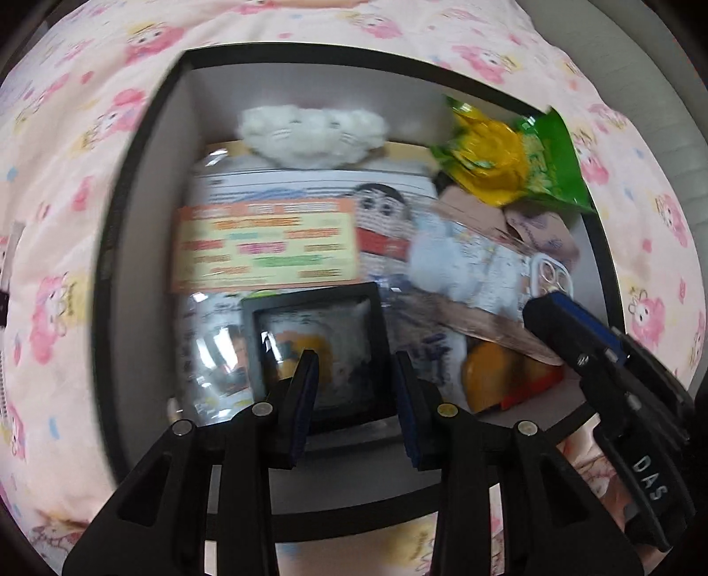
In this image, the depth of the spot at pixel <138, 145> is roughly 8 centimetres.
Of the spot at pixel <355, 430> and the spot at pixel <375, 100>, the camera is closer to the spot at pixel <355, 430>.
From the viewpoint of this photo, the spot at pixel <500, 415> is 15 centimetres away.
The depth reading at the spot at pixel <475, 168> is 17 centimetres.
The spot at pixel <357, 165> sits 17 centimetres from the camera.
